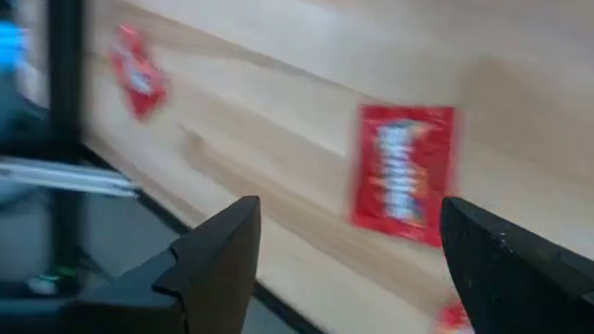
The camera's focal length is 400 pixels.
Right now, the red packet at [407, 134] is 5.4 in from the gripper tips.
